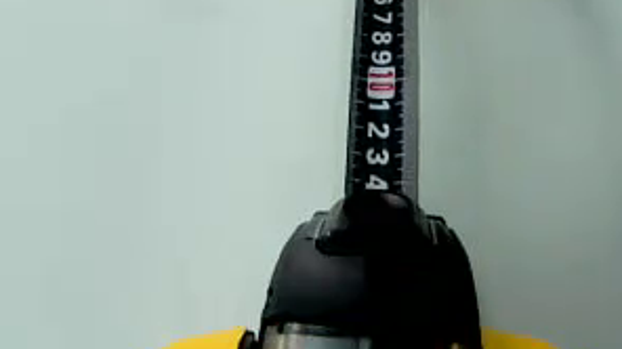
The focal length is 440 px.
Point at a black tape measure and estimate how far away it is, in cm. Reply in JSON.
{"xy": [381, 156], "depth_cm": 16.1}
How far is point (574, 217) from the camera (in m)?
0.160
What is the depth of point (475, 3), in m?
0.197
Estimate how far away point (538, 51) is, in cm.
18.9
